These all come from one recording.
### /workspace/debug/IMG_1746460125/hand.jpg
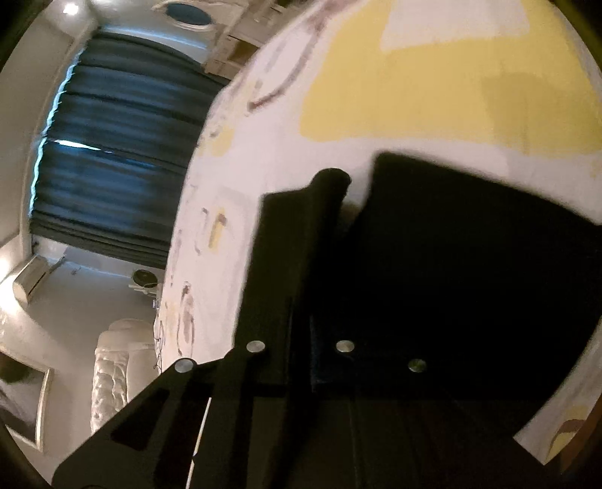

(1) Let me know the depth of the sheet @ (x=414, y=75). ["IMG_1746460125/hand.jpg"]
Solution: 10.3 centimetres
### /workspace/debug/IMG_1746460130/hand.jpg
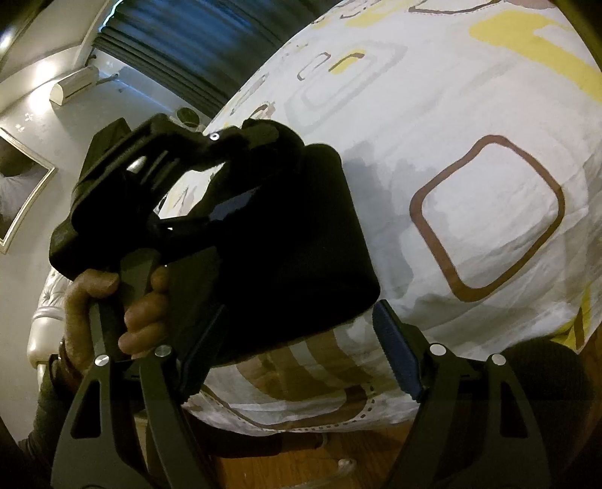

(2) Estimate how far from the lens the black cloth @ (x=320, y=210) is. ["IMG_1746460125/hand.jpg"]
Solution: 12.1 centimetres
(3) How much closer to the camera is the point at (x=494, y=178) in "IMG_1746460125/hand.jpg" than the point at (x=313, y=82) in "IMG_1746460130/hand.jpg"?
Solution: 33.5 centimetres
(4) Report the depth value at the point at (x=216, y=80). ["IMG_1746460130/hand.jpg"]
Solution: 226.5 centimetres
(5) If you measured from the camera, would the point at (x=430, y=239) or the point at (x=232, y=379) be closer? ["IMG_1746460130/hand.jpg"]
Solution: The point at (x=430, y=239)
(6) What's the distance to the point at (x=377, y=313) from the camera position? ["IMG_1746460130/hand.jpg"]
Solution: 10.7 centimetres
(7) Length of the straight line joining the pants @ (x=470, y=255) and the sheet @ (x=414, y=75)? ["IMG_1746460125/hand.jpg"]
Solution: 11.3 centimetres
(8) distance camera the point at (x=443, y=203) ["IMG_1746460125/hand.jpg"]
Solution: 8.6 centimetres
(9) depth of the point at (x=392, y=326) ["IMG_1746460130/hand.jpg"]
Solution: 8.9 centimetres
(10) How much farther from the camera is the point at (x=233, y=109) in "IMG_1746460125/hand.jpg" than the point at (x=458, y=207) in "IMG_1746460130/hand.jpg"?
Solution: 41.0 centimetres
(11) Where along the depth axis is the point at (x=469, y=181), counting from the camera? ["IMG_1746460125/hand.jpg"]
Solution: 7.6 centimetres
